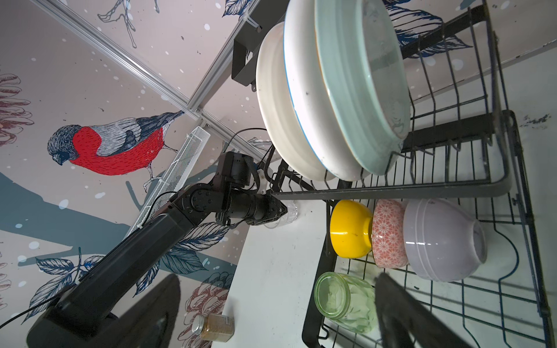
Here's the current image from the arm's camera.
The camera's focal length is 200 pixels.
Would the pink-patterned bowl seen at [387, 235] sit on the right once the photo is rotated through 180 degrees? no
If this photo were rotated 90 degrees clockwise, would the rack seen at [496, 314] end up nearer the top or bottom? bottom
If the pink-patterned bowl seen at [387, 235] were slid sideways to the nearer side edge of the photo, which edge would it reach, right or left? right
